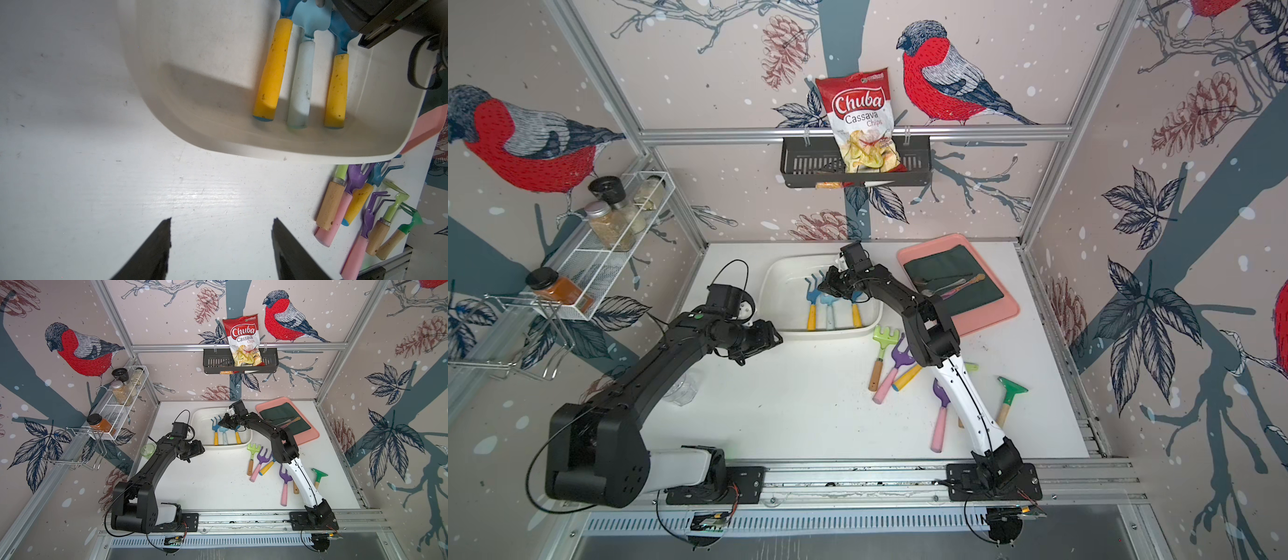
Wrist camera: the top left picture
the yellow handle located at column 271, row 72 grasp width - 1 inch
